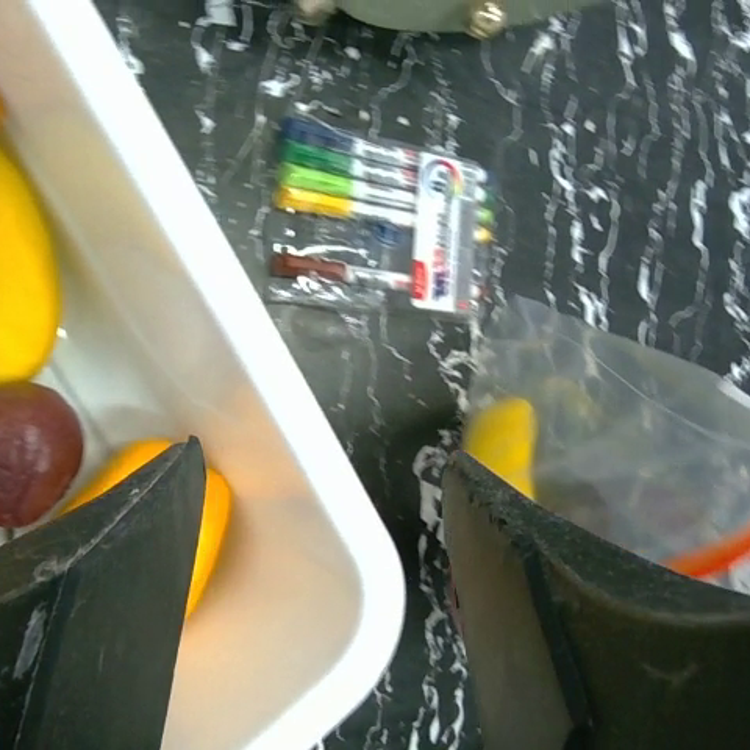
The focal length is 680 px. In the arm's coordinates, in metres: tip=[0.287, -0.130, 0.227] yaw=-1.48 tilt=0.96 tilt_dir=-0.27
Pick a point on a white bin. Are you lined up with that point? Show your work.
White bin: at (172, 366)
Going straight down, the gripper lands at: (144, 418)
Error right in the picture: about 0.002 m
Error up in the picture: about 0.024 m
Picture right, in the arm's axes = (cos(yaw), sin(yaw)) = (cos(-1.48), sin(-1.48)) = (0.091, -0.996)
Picture up, in the arm's axes = (-sin(yaw), cos(yaw)) = (0.996, 0.091)
Move = error right * picture right + error up * picture up = 0.002 * (0.091, -0.996) + 0.024 * (0.996, 0.091) = (0.024, 0.000) m
New position = tip + move = (0.287, -0.130) + (0.024, 0.000) = (0.311, -0.130) m
Distance to move = sqrt(0.024^2 + 0.000^2) = 0.024 m
Lined up (within 0.02 m)? 0.024 >= 0.02, so no
